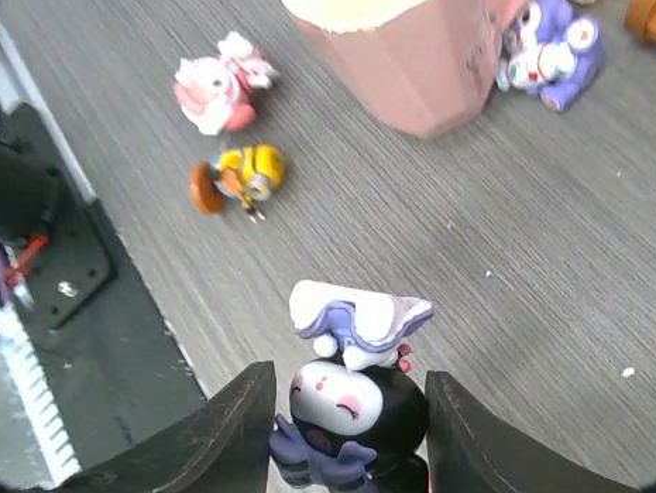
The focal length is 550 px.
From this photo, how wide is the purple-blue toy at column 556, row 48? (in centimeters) 5.0
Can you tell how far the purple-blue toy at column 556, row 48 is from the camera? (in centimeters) 25.4
